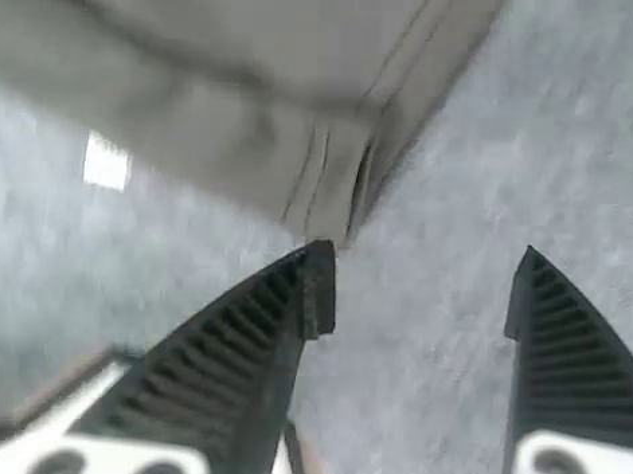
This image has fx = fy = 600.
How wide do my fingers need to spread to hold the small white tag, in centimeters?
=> 1.5 centimetres
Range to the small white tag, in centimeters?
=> 19.6 centimetres
